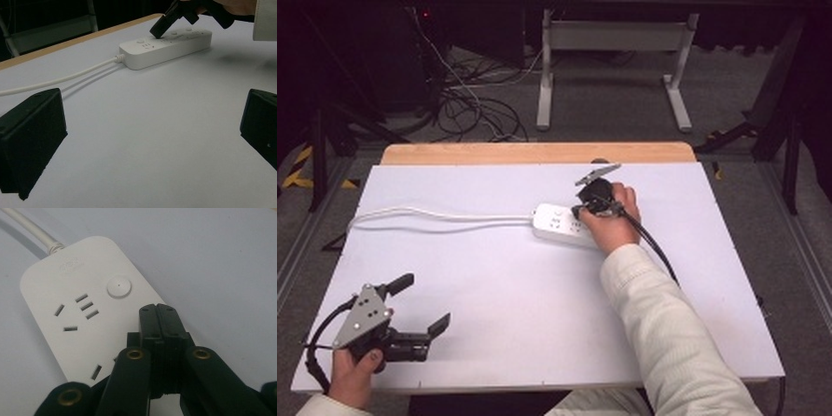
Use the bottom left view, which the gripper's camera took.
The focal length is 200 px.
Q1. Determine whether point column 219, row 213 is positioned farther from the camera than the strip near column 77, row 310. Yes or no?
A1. yes

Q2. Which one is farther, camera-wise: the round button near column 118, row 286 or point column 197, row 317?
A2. Point column 197, row 317, by depth.

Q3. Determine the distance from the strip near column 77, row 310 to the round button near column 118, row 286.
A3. Best guess: 2.8 cm.

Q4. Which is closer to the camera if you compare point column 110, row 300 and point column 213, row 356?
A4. That's point column 213, row 356.

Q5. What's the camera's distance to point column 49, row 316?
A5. Approximately 11.3 cm.

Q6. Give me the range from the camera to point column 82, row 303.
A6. Estimated at 11.7 cm.

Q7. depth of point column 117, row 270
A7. It's roughly 12.6 cm from the lens.

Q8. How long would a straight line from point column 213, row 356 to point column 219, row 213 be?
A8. About 17.4 cm.

